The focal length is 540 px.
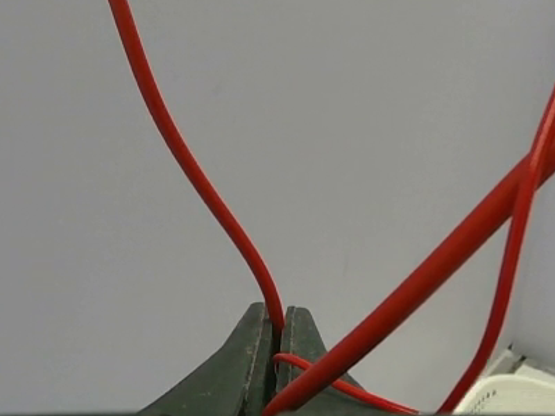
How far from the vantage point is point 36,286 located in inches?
11.61

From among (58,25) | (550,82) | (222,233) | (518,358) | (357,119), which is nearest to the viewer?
(58,25)

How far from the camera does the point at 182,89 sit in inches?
13.26

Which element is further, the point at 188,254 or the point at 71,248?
the point at 188,254

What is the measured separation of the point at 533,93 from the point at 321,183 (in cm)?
44.7

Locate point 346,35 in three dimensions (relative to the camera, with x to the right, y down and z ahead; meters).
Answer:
(0.054, -0.135, 0.437)

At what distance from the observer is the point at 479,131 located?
2.119ft

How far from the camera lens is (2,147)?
10.59 inches

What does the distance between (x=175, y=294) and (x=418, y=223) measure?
1.047 feet

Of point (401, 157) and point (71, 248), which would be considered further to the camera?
point (401, 157)

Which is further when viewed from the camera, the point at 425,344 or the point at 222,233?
the point at 425,344

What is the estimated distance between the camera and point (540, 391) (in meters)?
0.706

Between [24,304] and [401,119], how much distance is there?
1.203ft

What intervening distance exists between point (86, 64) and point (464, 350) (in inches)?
27.51

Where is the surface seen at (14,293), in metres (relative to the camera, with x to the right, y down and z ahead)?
(-0.138, 0.045, 0.287)

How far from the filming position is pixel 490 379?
71.6cm

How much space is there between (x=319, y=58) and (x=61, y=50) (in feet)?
0.656

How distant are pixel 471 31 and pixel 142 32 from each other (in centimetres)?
40.0

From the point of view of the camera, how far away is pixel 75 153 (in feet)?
0.973

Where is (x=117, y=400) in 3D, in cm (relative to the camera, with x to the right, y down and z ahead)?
(-10.5, 12.6, 35.0)

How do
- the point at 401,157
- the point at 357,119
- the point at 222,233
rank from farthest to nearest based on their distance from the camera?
the point at 401,157
the point at 357,119
the point at 222,233

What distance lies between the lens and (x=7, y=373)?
293mm

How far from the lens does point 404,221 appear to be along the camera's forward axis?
1.863 ft
